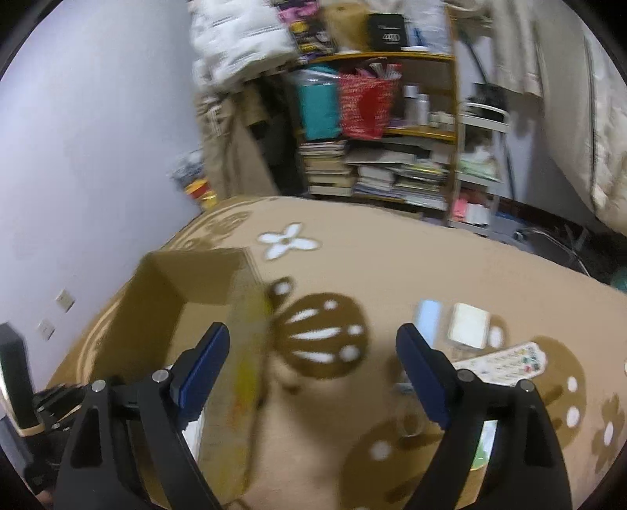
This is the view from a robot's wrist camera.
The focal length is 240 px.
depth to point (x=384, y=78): 615 mm
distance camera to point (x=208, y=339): 92 mm
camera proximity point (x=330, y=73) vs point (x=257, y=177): point (x=330, y=73)
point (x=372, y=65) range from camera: 590 mm
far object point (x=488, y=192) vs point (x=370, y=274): point (x=488, y=192)
